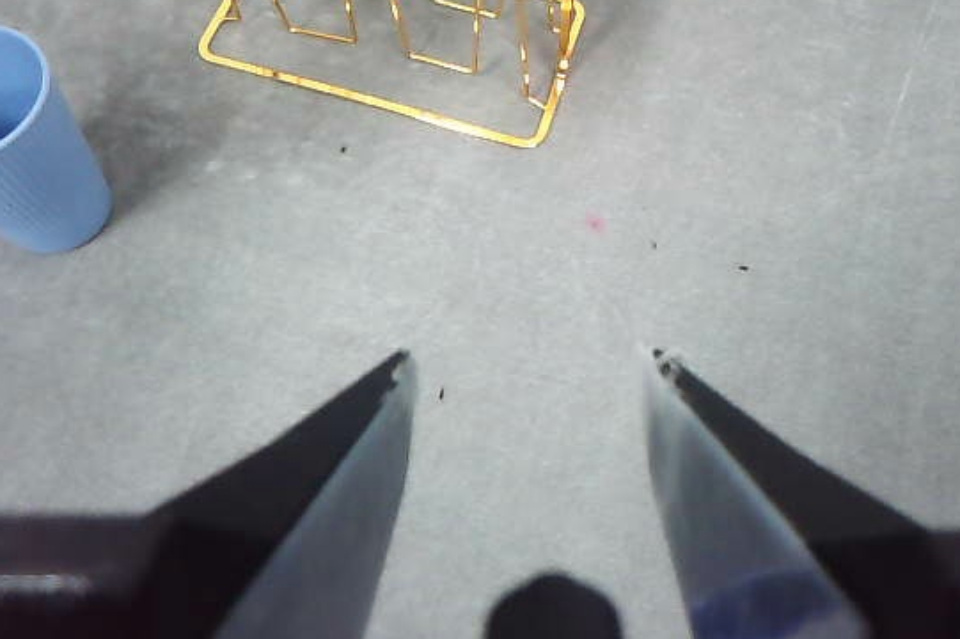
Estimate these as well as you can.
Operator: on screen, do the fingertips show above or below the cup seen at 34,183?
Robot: below
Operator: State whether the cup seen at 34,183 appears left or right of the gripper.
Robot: left
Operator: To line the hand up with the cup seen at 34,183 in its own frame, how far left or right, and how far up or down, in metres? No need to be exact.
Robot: 0.24 m to the left, then 0.05 m down
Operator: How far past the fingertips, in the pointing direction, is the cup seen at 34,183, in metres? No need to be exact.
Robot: 0.24 m
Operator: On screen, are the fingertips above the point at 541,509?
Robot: yes
